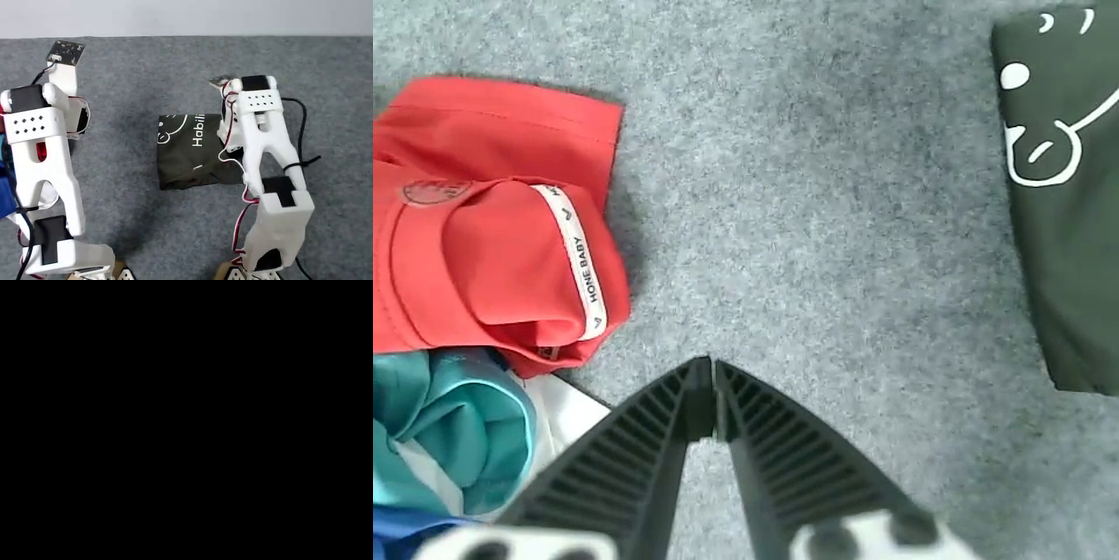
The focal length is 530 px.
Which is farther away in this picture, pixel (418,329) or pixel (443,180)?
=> Pixel (443,180)
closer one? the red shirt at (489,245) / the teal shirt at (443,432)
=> The red shirt
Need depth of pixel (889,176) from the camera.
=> 9.4 inches
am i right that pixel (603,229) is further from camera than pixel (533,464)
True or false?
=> False
